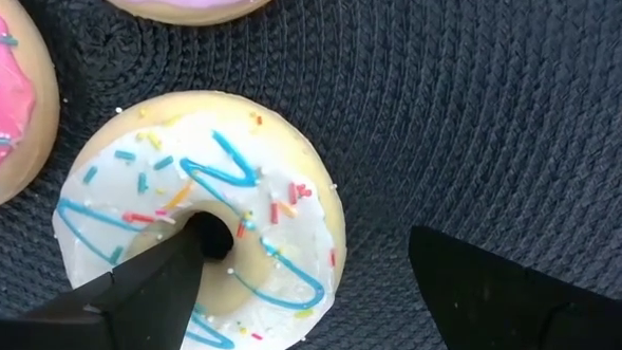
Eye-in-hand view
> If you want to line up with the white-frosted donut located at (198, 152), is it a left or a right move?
left
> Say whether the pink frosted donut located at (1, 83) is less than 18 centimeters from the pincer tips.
yes
